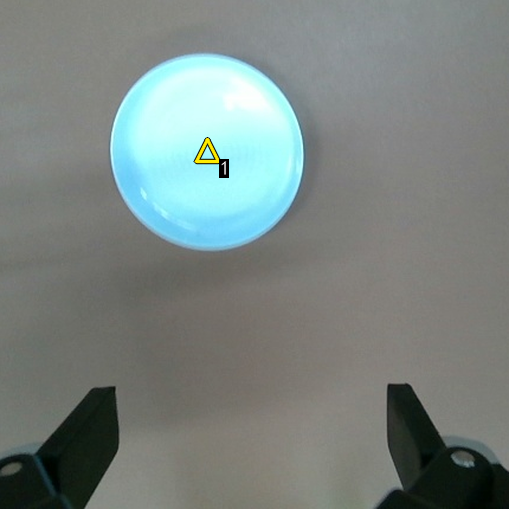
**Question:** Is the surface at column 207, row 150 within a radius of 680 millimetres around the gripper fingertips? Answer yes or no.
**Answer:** Yes.

